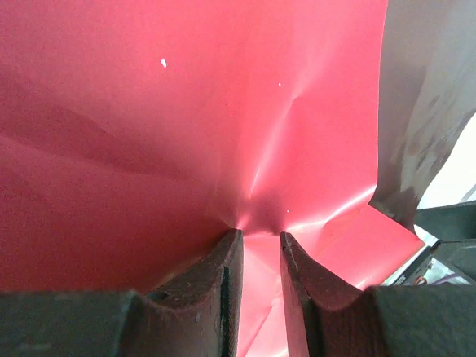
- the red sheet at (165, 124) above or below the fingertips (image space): Above.
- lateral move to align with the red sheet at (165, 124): 3 cm left.
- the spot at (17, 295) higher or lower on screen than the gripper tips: Lower.
